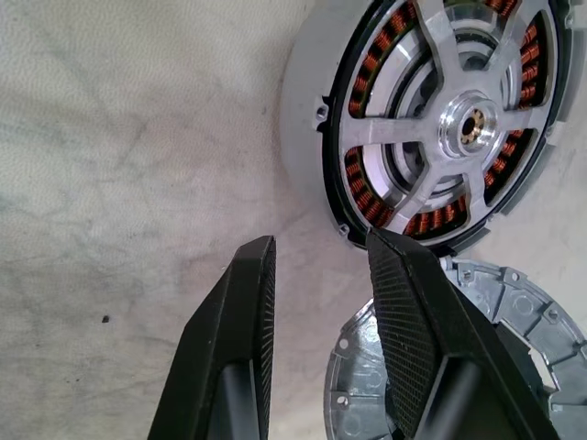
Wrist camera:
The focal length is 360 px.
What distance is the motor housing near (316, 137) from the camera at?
Roughly 106 millimeters

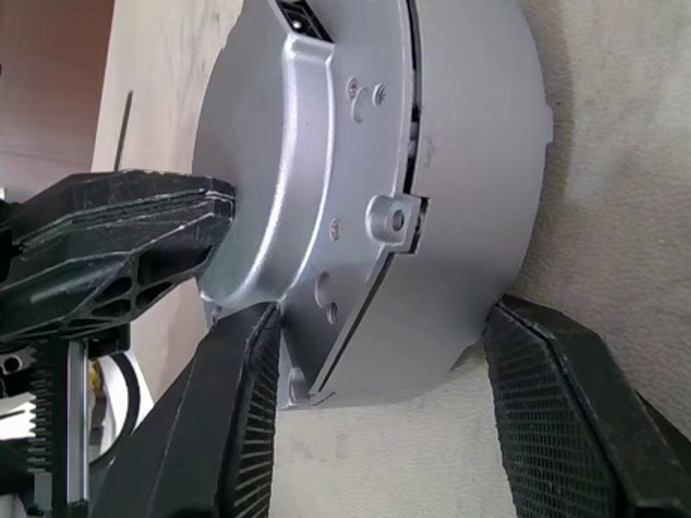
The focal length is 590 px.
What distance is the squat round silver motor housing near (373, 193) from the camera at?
Roughly 84 millimeters

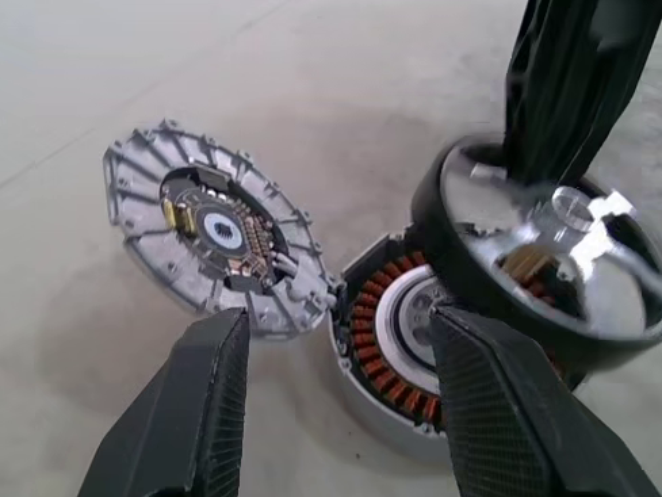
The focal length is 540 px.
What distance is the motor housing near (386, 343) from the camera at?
Roughly 170 millimeters

